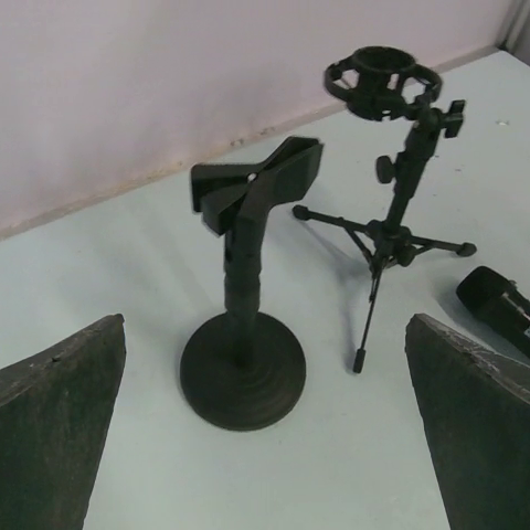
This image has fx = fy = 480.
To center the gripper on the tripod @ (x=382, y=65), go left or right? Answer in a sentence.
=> It's right for the tripod @ (x=382, y=65).
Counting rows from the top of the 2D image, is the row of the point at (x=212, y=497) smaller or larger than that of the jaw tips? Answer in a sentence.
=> The row number is larger for the point at (x=212, y=497).
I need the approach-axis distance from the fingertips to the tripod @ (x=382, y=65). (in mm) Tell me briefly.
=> 281mm forward.
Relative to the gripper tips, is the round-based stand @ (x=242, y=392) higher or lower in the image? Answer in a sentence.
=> In the image, the round-based stand @ (x=242, y=392) appears lower than the gripper tips.
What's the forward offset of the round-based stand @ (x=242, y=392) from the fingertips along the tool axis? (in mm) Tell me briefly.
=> Roughly 93mm ahead of the tips.
